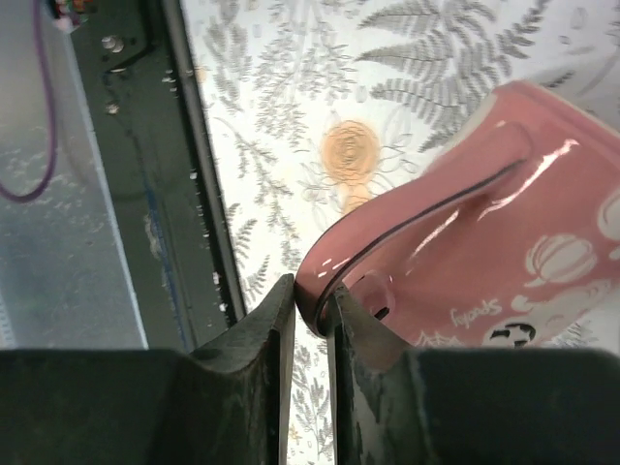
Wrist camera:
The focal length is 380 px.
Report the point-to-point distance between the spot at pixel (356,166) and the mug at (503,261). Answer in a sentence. In the real scene, the spot at pixel (356,166) and the mug at (503,261) are separated by 130 mm, point to point.
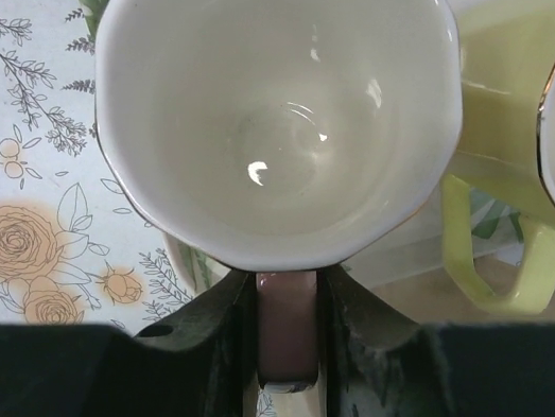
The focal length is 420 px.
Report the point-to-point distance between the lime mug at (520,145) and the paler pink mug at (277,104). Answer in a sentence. In the real scene, the lime mug at (520,145) and the paler pink mug at (277,104) are separated by 70 mm, point to point.
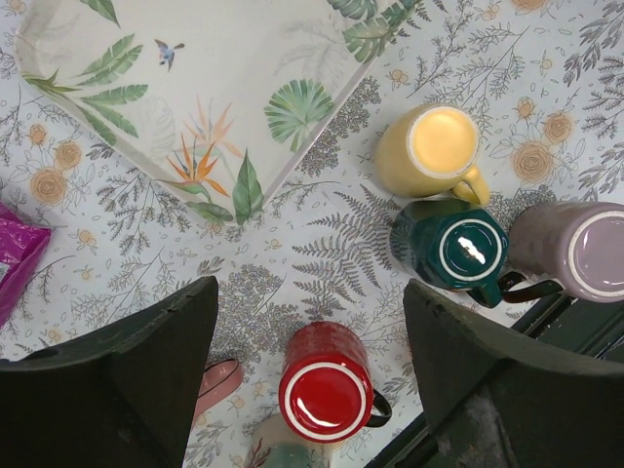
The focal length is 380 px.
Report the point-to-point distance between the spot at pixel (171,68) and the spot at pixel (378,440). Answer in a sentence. In the real scene, the spot at pixel (171,68) and the spot at pixel (378,440) are separated by 450 mm, point to point.
